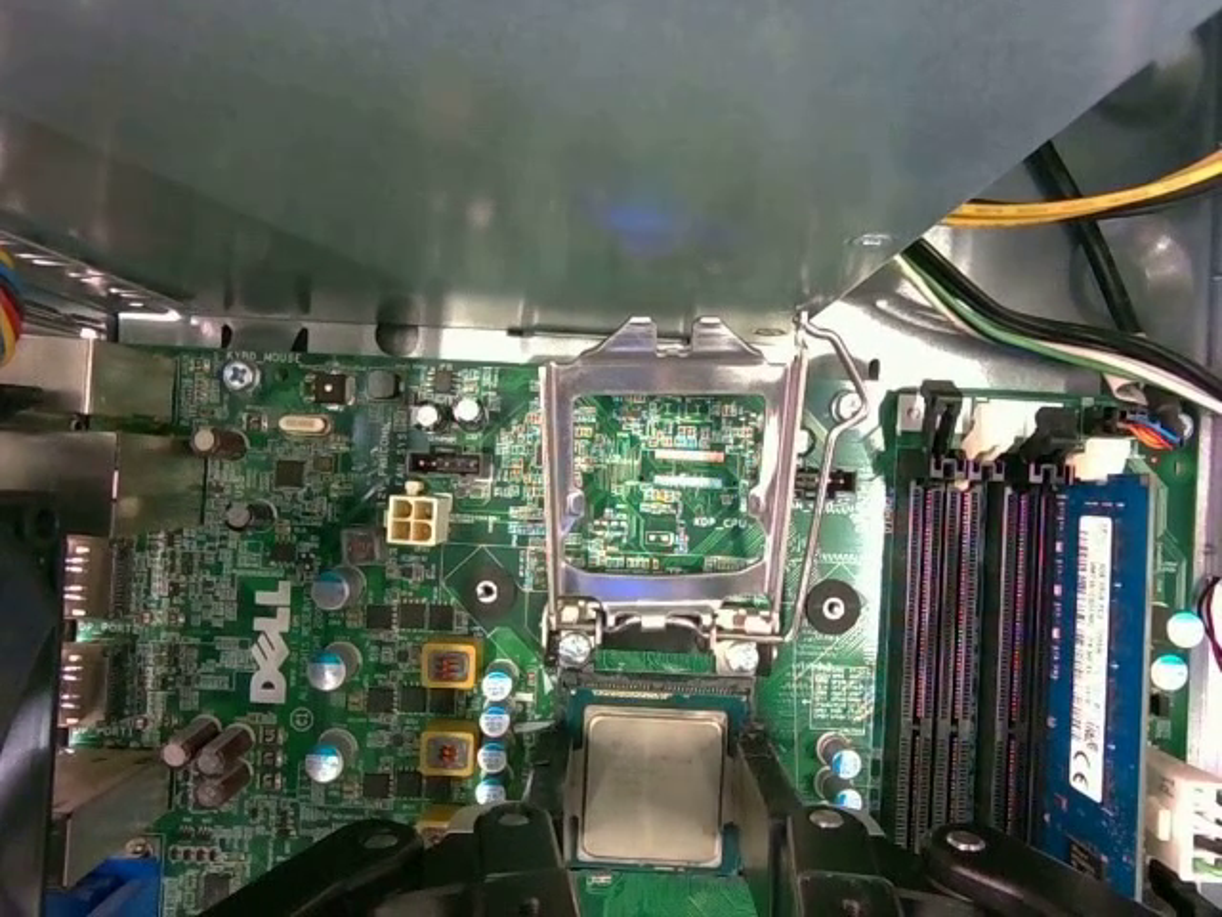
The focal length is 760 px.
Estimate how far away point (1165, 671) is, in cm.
15.7
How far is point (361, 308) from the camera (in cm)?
15.5
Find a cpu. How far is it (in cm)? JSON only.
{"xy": [655, 786], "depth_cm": 15.5}
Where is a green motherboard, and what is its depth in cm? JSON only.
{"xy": [289, 575], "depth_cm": 16.3}
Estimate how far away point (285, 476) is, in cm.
16.4
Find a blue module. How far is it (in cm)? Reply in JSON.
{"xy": [1098, 652], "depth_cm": 14.3}
